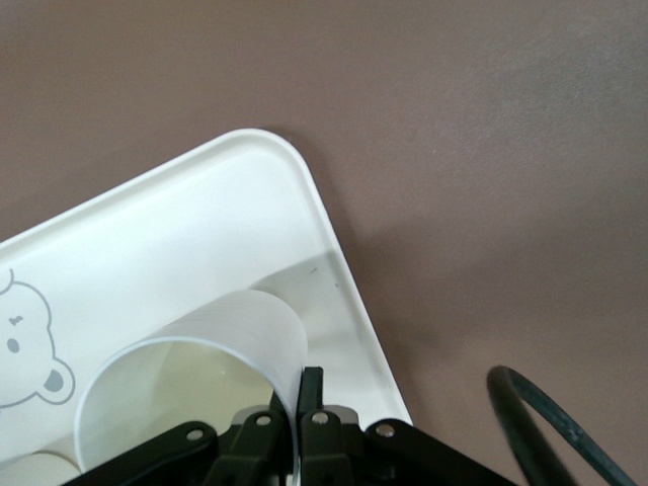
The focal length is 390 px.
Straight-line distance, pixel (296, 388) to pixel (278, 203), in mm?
approx 101 mm
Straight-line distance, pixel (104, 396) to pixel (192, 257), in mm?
approx 103 mm
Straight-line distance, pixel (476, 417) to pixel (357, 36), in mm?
approx 210 mm
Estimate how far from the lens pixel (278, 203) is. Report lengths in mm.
Roughly 209 mm.
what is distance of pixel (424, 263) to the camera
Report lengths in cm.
I'd estimate 20.5 cm.
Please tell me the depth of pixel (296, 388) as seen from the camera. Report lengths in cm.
Close to 14.2 cm.
